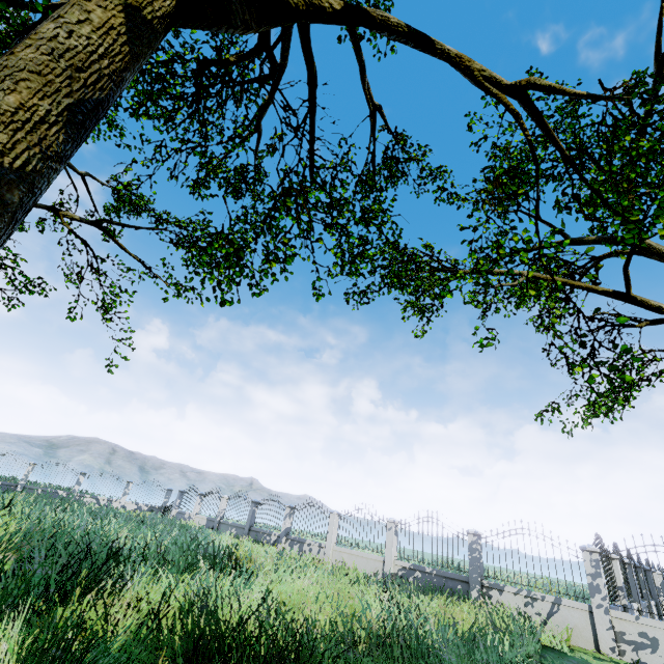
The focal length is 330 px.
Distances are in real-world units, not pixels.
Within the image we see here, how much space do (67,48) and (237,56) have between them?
640 cm

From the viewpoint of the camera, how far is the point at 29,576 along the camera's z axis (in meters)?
5.07

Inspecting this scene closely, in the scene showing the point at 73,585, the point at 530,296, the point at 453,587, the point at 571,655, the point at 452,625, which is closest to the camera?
the point at 73,585

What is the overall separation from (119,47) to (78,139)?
1168mm

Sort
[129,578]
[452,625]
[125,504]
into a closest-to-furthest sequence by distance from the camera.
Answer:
[129,578]
[452,625]
[125,504]

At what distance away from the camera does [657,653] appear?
25.3 ft

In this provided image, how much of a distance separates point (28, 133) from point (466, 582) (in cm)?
1446

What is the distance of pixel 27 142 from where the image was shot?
2895 millimetres

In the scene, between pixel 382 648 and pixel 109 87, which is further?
pixel 382 648

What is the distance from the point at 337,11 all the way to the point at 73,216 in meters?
20.0

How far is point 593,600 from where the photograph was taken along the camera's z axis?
8.67 metres

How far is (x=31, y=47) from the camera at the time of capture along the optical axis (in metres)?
3.00

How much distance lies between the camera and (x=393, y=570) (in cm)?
1249

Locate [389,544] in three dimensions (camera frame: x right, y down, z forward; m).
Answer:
(2.24, 8.26, 12.92)

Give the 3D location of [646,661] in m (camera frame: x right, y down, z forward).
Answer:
(7.34, 7.68, 7.74)

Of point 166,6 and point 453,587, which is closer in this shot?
point 166,6

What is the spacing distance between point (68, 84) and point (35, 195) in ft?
3.66

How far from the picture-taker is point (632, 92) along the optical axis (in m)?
9.59

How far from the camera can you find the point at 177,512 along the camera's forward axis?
24.8 metres

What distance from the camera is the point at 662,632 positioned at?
778 cm

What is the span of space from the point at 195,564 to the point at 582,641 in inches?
392

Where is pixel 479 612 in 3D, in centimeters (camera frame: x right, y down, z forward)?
(373, 709, 838)

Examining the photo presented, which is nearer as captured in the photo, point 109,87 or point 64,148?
point 64,148
